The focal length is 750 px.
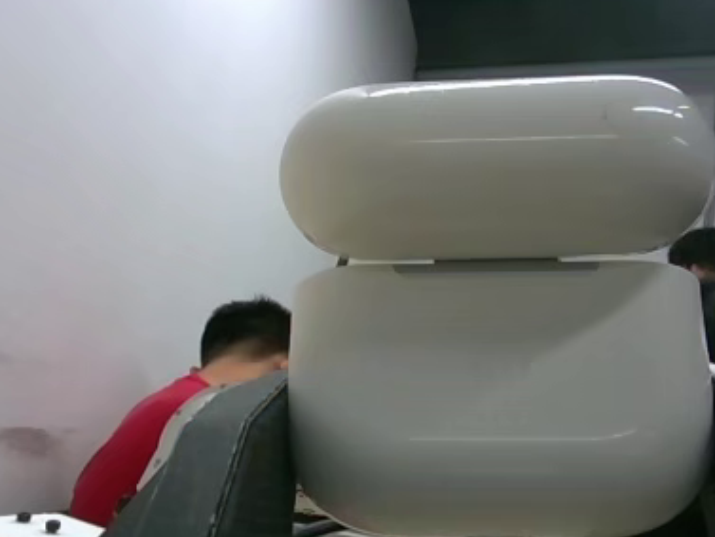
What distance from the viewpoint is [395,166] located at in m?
0.085

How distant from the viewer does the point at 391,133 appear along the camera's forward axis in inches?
3.36

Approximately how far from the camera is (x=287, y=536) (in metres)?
0.086

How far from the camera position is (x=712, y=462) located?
0.084 meters

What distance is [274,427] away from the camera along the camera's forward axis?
3.42 inches

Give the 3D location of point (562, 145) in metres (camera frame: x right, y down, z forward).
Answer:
(0.022, -0.013, 0.082)

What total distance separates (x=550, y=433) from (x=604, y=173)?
3.0cm

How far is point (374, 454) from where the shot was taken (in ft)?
0.281

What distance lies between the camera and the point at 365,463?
86mm

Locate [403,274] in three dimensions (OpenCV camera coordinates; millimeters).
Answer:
(6, 1, 92)

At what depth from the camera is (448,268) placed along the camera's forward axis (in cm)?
9.2

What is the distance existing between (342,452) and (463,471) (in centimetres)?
1.4

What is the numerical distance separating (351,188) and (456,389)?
26 millimetres

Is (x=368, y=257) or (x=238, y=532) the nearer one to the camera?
(x=238, y=532)

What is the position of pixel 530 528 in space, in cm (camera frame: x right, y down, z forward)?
(2.0, 3.0, 8.4)

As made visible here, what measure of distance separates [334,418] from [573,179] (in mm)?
39

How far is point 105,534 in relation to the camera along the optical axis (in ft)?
0.216

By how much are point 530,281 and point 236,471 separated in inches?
1.61

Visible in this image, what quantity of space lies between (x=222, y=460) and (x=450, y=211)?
3.7cm
